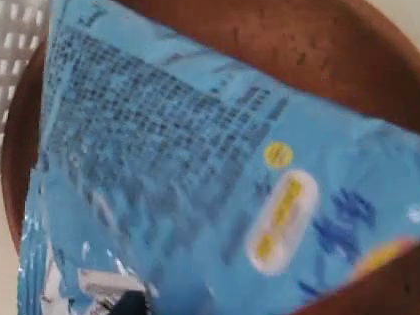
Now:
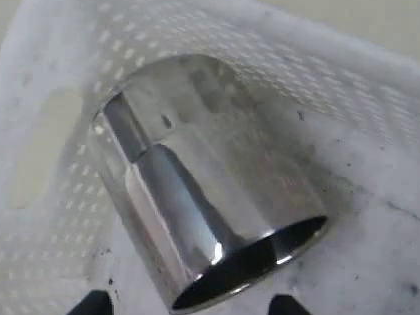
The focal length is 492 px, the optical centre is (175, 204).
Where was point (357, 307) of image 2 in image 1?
out of view
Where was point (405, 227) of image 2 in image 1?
out of view
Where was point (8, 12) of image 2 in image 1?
out of view
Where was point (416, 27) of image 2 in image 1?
out of view
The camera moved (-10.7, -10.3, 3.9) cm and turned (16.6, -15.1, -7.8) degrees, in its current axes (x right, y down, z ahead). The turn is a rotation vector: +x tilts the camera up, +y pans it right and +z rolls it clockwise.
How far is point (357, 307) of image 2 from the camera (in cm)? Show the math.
Same point in image 1: out of view, so can't triangulate
Depth by eye ≈ 19.6 cm
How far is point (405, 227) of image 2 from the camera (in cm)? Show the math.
Same point in image 1: out of view, so can't triangulate
Depth by eye ≈ 19.0 cm
